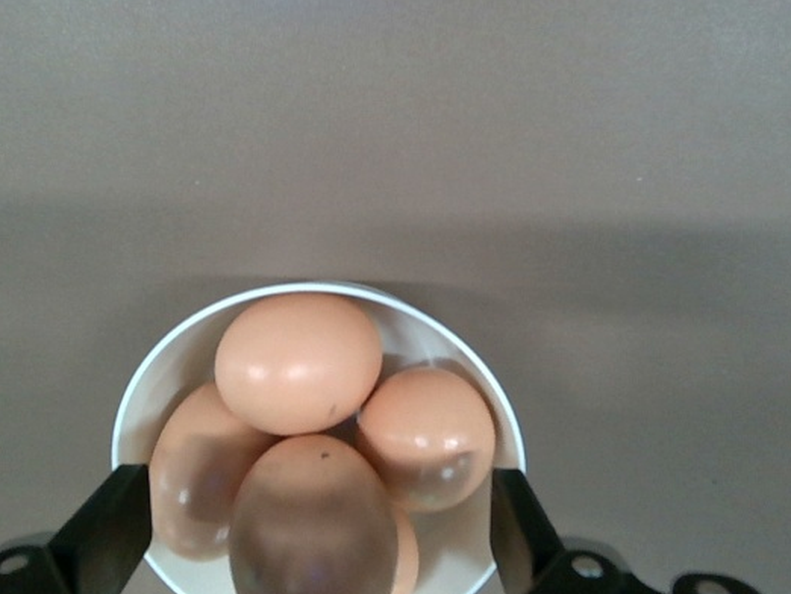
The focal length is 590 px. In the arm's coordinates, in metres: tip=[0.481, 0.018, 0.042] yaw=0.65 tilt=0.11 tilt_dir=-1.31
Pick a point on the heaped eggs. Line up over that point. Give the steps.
Heaped eggs: at (314, 470)
Going straight down, the gripper lands at: (325, 481)
Offset right in the image ~ -0.001 m
Offset up in the image ~ 0.010 m
Image right, in the arm's axes = (cos(yaw), sin(yaw)) = (cos(0.65), sin(0.65)) = (0.796, 0.605)
Image up, in the arm's axes = (-sin(yaw), cos(yaw)) = (-0.605, 0.796)
Move = offset right * image right + offset up * image up = -0.001 * (0.796, 0.605) + 0.010 * (-0.605, 0.796) = (-0.007, 0.007) m
New position = tip + move = (0.481, 0.018) + (-0.007, 0.007) = (0.474, 0.025) m
Distance to move = sqrt((-0.007)**2 + 0.007**2) = 0.010 m
Lined up before moving (within 0.02 m)? 0.010 < 0.02, so yes
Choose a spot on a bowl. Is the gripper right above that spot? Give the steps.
Bowl: at (164, 372)
Going straight down, the gripper lands at: (325, 481)
Offset right in the image ~ -0.048 m
Offset up in the image ~ 0.026 m
Image right, in the arm's axes = (cos(yaw), sin(yaw)) = (cos(0.65), sin(0.65)) = (0.796, 0.605)
Image up, in the arm's axes = (-sin(yaw), cos(yaw)) = (-0.605, 0.796)
Move = offset right * image right + offset up * image up = -0.048 * (0.796, 0.605) + 0.026 * (-0.605, 0.796) = (-0.054, -0.008) m
New position = tip + move = (0.481, 0.018) + (-0.054, -0.008) = (0.427, 0.010) m
Distance to move = sqrt((-0.054)**2 + (-0.008)**2) = 0.055 m
Lined up (within 0.02 m)? 0.055 >= 0.02, so no
